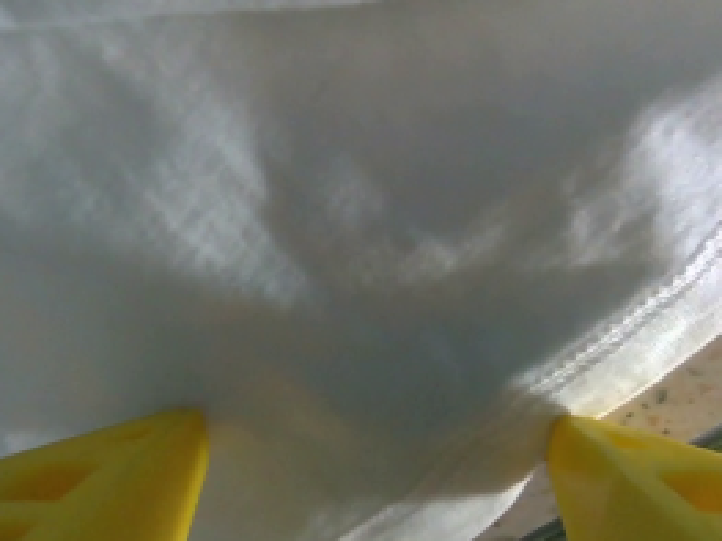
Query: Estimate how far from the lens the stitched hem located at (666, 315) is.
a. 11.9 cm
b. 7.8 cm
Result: b
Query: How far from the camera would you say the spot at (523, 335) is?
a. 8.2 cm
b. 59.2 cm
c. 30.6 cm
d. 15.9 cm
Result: a
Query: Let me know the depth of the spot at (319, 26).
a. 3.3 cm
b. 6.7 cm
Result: b
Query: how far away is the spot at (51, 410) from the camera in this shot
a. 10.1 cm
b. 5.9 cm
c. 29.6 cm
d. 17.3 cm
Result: a
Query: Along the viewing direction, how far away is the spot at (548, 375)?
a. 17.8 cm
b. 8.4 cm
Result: b
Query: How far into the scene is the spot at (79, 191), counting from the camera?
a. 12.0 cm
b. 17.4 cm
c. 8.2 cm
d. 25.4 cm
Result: c
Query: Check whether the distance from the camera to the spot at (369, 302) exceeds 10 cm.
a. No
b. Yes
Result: a
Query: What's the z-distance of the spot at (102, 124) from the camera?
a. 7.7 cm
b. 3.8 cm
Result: a
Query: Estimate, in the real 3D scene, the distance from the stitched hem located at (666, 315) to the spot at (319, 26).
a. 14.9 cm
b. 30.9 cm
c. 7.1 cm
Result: c
